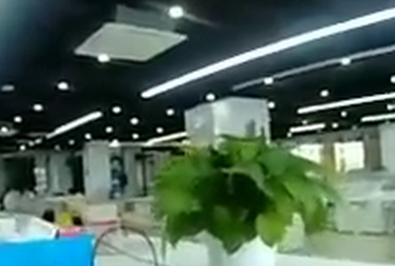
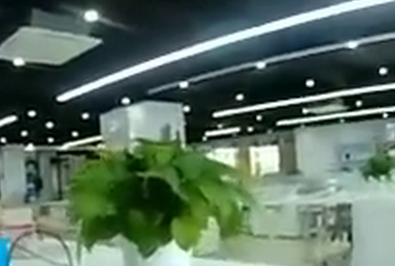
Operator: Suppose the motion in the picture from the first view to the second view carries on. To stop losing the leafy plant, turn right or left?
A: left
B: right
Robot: A
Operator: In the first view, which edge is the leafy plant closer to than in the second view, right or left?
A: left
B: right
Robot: B
